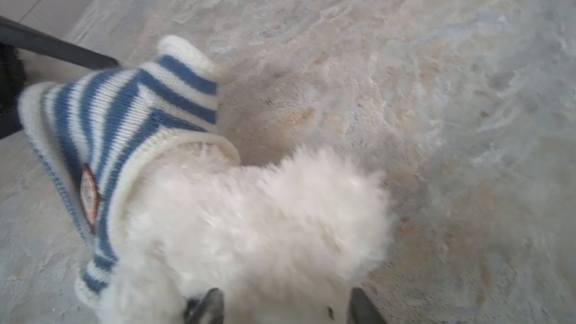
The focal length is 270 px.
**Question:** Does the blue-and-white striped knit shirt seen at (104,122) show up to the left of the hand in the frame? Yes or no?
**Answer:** Yes.

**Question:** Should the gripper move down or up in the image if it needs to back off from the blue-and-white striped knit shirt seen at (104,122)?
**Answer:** Down.

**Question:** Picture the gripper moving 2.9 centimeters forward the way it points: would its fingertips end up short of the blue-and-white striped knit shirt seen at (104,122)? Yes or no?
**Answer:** Yes.

